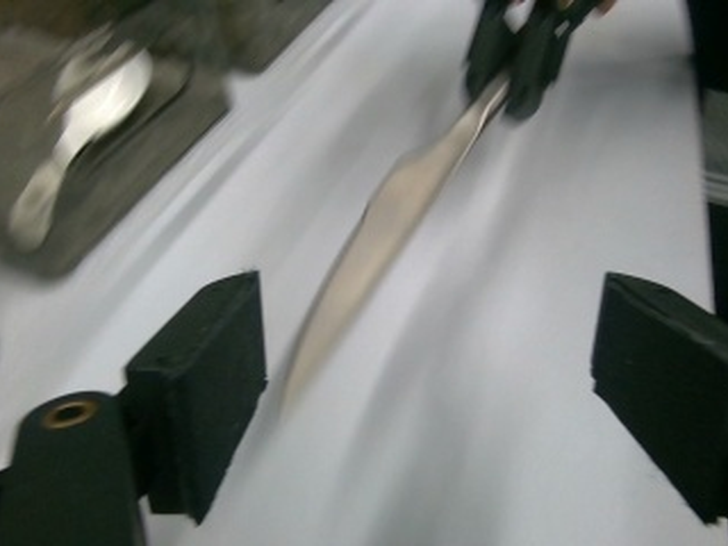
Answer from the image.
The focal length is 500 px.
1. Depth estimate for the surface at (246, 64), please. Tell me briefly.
The surface at (246, 64) sits about 31.6 cm away.
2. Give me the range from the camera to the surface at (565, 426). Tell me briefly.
Close to 17.3 cm.
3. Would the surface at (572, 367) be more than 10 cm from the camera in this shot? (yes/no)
yes
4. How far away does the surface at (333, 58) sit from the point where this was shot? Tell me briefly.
Its depth is about 33.3 cm.
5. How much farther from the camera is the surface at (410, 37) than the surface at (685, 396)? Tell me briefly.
About 27.8 cm.
